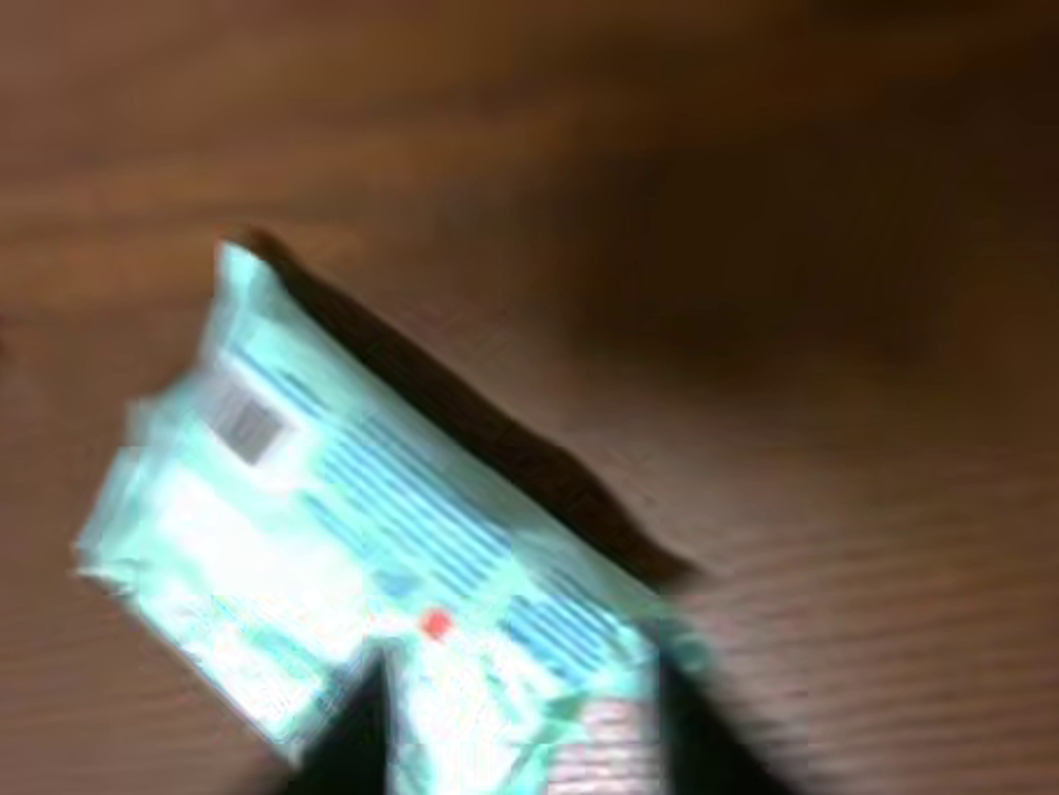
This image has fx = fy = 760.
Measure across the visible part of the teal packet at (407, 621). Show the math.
Physical size ≈ 12.3 cm
Opposite edges: (150, 402), (556, 748)
Size in pixels = √((556 − 150)² + (748 − 402)²) = 533 px
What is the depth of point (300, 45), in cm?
16.6
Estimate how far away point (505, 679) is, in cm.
15.2
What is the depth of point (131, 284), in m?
0.178
